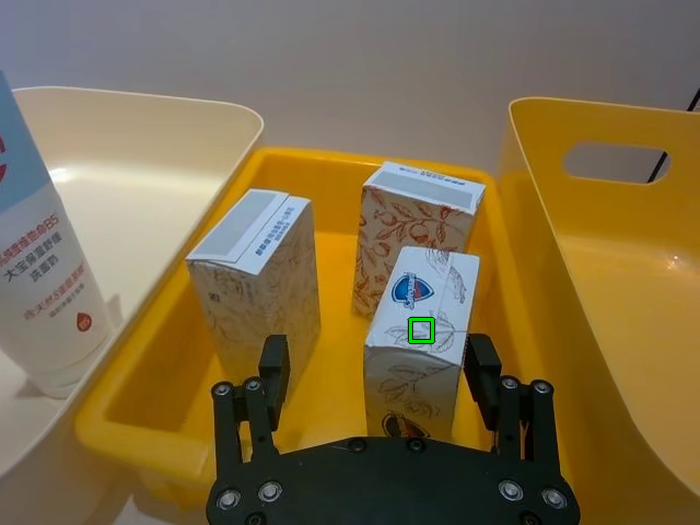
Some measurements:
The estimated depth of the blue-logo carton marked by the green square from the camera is 154 millimeters.
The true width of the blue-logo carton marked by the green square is 34 millimeters.
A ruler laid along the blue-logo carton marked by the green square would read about 71 millimeters.
